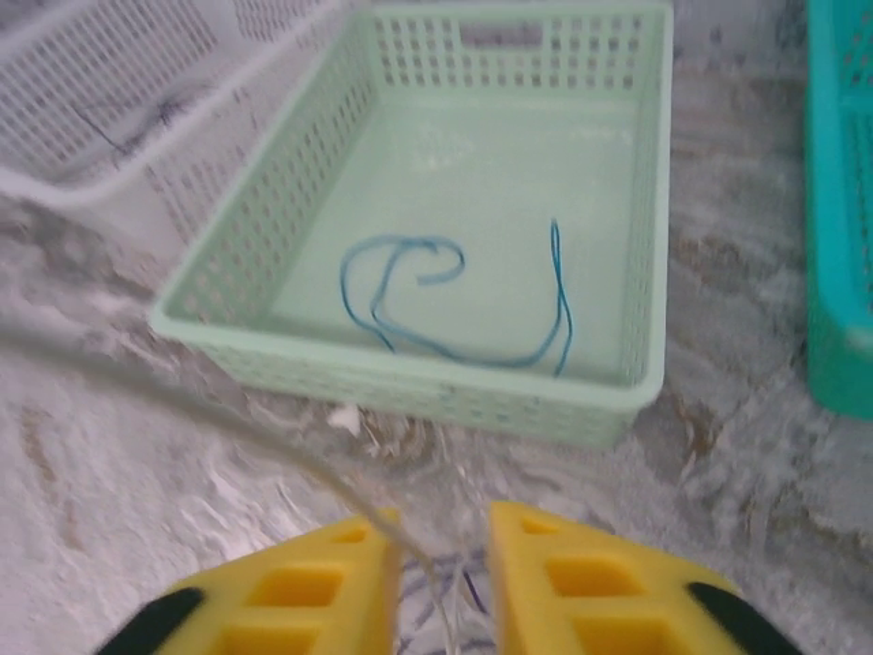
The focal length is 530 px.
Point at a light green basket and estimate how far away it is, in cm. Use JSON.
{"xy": [468, 123], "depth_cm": 46.2}
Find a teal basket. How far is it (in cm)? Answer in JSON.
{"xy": [828, 64], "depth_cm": 28.2}
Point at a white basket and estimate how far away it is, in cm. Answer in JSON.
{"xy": [101, 75], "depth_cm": 50.3}
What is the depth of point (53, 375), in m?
0.371
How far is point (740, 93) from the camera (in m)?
0.443
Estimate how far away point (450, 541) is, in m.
0.272
